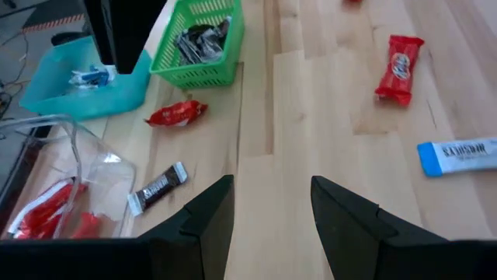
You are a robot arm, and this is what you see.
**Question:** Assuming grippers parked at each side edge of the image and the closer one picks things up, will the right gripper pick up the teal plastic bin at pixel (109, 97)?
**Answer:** no

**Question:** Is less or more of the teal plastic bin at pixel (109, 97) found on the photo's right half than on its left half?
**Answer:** less

